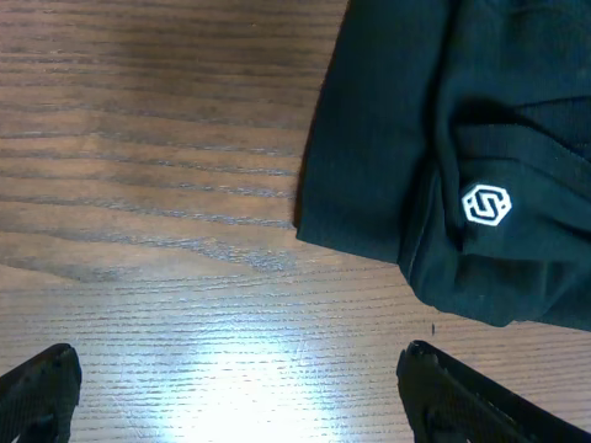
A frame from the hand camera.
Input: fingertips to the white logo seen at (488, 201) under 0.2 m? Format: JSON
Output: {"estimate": true}
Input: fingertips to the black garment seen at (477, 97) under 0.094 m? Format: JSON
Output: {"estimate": false}
